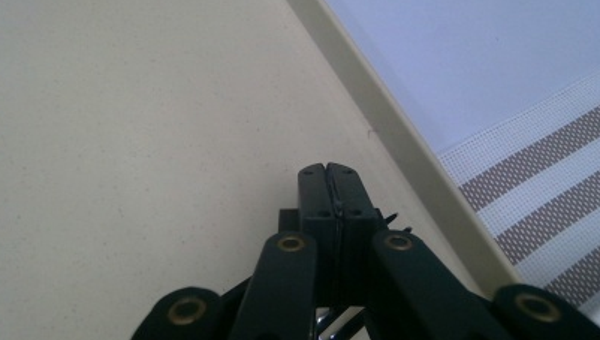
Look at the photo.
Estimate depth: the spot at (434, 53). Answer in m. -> 0.157 meters
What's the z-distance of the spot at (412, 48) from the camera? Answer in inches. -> 6.2 inches
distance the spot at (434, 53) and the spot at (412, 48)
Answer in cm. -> 1.1 centimeters
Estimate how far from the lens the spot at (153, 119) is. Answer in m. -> 0.125 meters
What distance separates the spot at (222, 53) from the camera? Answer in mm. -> 140 millimeters
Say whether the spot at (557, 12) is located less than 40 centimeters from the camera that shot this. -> yes
